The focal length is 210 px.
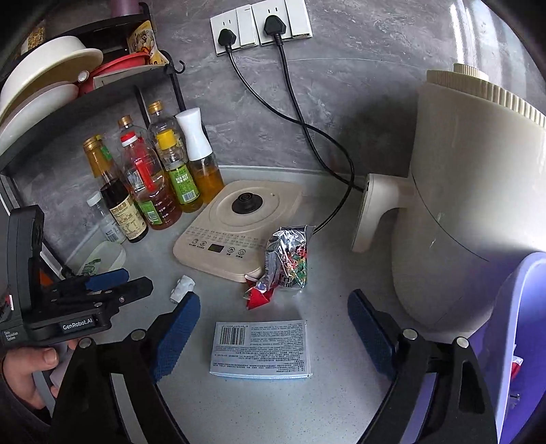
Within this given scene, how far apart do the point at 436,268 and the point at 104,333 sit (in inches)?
18.11

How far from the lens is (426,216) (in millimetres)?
150

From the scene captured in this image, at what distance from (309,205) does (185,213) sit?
270 mm

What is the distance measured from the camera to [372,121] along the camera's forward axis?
0.894 feet

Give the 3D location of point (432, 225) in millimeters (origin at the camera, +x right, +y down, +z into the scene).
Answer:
(137, -7, 142)

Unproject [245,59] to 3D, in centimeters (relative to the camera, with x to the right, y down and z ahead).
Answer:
(-4.8, -30.4, 27.0)

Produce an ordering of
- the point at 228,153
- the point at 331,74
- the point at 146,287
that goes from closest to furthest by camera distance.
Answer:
the point at 146,287
the point at 331,74
the point at 228,153

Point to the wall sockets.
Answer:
(259, 25)

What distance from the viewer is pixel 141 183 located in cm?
34.4

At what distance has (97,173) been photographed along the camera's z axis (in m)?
0.289

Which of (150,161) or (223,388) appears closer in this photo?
(223,388)

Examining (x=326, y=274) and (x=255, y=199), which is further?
(x=255, y=199)

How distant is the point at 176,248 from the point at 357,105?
0.373m

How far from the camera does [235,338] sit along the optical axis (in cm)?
20.8

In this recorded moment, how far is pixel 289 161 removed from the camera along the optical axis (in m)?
0.394

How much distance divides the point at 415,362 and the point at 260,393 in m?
0.190

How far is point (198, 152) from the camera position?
376mm

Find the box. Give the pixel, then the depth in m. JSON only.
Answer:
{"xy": [261, 348], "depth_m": 0.196}

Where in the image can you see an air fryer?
(477, 205)

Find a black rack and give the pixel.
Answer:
[85,102]

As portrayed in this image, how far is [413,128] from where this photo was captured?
0.245m
